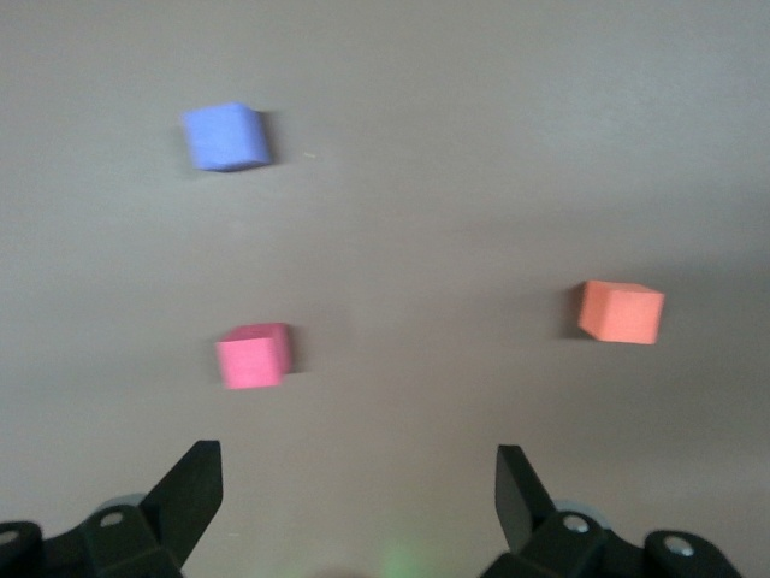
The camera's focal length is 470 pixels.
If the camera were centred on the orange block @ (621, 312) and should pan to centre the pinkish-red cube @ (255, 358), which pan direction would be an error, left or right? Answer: right
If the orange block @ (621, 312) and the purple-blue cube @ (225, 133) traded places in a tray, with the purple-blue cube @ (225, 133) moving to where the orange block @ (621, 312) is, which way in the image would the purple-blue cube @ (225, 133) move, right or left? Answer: right
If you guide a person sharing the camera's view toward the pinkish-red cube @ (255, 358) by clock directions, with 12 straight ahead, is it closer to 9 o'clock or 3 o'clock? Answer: 9 o'clock
